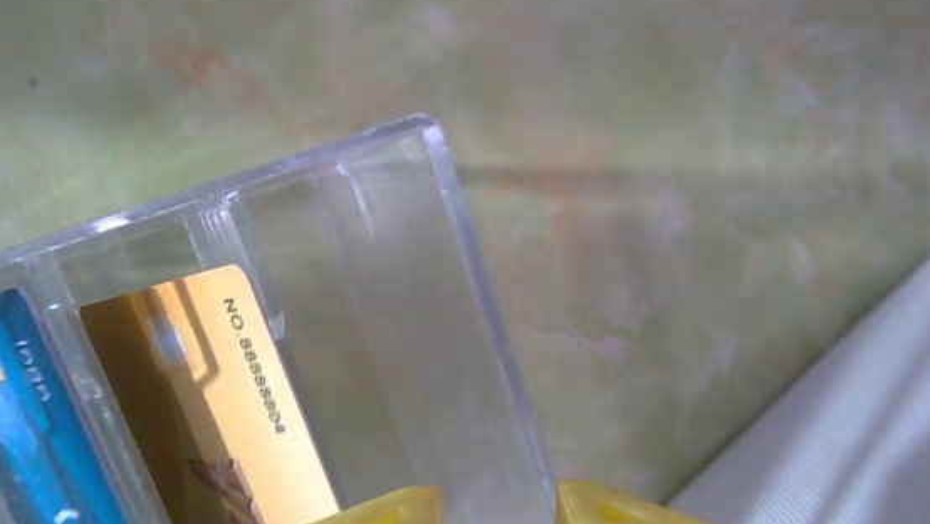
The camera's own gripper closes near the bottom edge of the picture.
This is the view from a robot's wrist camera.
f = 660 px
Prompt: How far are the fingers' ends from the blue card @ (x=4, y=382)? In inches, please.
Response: The gap is 4 inches.

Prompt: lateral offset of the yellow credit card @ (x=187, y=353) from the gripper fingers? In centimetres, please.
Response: For the yellow credit card @ (x=187, y=353): 6 centimetres to the left.

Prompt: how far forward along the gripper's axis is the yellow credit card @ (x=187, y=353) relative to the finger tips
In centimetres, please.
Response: About 3 centimetres.

